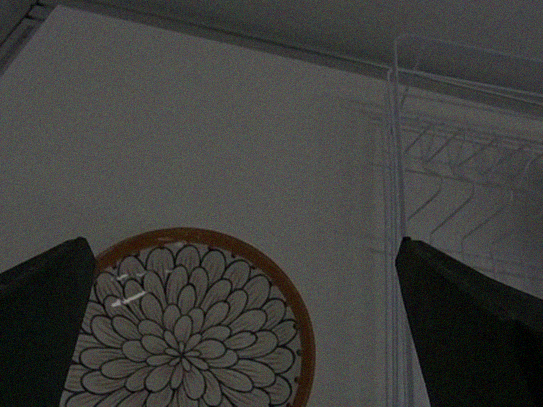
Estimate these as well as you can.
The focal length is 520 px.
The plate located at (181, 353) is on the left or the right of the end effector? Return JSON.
{"value": "left"}

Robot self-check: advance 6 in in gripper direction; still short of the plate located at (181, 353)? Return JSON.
{"value": false}

